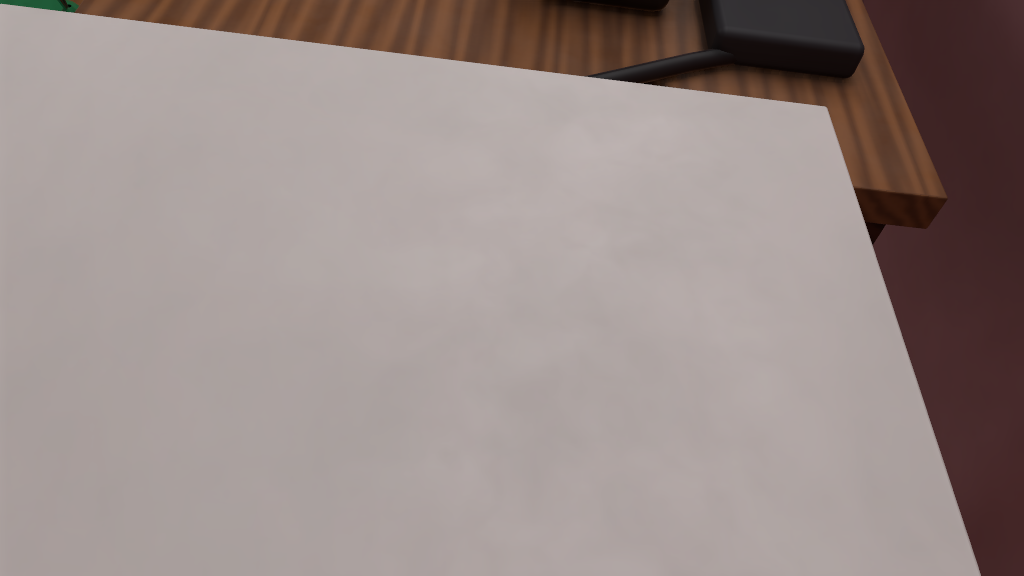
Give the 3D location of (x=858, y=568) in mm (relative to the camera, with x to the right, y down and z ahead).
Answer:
(140, 113, 332)

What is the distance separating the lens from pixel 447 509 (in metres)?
0.33

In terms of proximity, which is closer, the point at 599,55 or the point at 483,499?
the point at 483,499

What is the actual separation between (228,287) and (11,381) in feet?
0.31

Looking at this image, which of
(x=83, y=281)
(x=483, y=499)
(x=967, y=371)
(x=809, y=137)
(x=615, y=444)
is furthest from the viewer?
(x=967, y=371)

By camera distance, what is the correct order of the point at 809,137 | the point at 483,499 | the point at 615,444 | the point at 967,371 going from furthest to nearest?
the point at 967,371 > the point at 809,137 > the point at 615,444 > the point at 483,499

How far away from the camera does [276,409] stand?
34.9 cm

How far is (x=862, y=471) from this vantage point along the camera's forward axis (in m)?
0.36

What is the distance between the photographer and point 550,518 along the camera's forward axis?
33.1 centimetres

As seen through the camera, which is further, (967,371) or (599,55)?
(967,371)

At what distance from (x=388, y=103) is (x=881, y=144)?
0.41 m

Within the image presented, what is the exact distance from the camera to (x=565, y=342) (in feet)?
1.28

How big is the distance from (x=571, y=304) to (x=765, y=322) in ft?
0.32

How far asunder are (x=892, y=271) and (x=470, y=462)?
1.12 metres

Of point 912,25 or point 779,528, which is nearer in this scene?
point 779,528

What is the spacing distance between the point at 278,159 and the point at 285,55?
0.10m

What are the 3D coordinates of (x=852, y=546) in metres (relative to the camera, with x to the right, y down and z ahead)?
(0.140, 0.106, 0.338)

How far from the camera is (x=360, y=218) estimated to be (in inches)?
16.81

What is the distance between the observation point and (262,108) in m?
0.47

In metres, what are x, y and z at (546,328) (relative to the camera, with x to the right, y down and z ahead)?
(0.016, 0.019, 0.394)

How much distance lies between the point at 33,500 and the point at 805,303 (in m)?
0.36

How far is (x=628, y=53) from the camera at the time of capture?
0.71 m

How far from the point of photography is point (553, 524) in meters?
0.33
